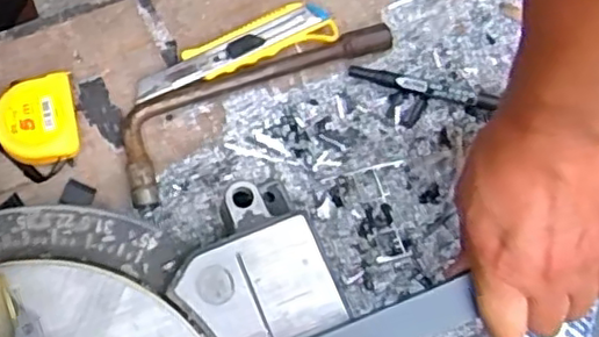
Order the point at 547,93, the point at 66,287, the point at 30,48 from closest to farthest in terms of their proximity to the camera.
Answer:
the point at 547,93
the point at 66,287
the point at 30,48

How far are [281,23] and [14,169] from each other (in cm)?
25.9

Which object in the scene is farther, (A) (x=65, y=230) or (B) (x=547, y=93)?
(A) (x=65, y=230)

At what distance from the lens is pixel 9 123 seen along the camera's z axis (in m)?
0.542

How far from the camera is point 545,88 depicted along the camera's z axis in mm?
428

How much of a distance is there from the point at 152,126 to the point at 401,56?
8.98 inches

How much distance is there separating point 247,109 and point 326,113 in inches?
2.65

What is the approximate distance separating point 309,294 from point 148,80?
219 mm

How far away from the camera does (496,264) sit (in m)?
0.481

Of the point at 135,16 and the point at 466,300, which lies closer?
the point at 466,300

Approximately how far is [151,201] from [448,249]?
0.244 m

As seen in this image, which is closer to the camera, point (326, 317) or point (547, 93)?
point (547, 93)

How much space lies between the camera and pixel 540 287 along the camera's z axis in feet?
1.567

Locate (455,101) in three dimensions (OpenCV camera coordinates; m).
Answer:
(0.129, -0.059, 0.635)

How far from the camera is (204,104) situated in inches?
23.85

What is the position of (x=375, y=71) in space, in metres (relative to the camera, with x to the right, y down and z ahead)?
(0.064, -0.086, 0.633)

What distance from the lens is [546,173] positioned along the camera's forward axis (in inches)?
18.06

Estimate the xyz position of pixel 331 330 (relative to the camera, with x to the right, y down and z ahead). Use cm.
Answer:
(1.8, 10.5, 50.2)

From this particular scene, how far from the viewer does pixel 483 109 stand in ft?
2.064

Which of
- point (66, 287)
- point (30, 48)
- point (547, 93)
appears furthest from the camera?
point (30, 48)

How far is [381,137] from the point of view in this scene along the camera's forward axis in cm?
62.7

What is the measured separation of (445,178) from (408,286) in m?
0.095

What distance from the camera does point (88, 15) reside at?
60.5 cm
